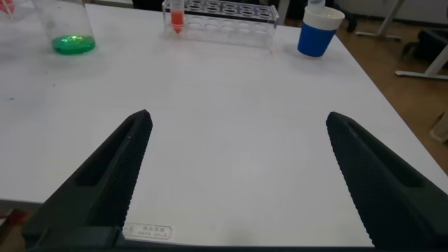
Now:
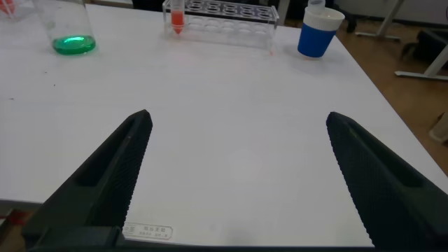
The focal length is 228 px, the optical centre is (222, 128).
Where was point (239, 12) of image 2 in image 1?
[238, 12]
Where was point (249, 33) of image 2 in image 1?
[249, 33]
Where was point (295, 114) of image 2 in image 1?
[295, 113]
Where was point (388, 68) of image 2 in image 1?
[389, 68]
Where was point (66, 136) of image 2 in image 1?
[66, 136]
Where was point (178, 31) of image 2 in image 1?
[177, 31]
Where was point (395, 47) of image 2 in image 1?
[396, 47]
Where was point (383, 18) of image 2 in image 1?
[383, 18]
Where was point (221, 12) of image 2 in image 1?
[221, 11]
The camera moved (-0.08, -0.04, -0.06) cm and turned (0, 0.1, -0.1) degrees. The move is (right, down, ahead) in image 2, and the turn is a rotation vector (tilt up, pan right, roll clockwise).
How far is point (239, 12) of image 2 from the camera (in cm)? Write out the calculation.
Match in image 1: (238, 12)
Lens distortion: small
With the camera's turn undone = (238, 12) rotated by (0, -0.1, 0.1) degrees = (238, 12)
Shift in x = 238 - 239 = -1 px, too small to triangulate
Depth by eye ≈ 49.3 cm
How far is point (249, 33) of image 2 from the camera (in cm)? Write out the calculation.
Match in image 1: (249, 33)
Lens distortion: small
With the camera's turn undone = (249, 33) rotated by (0, -0.1, 0.1) degrees = (249, 33)
Shift in x = 249 - 249 = 0 px, too small to triangulate
Depth by eye ≈ 51.1 cm
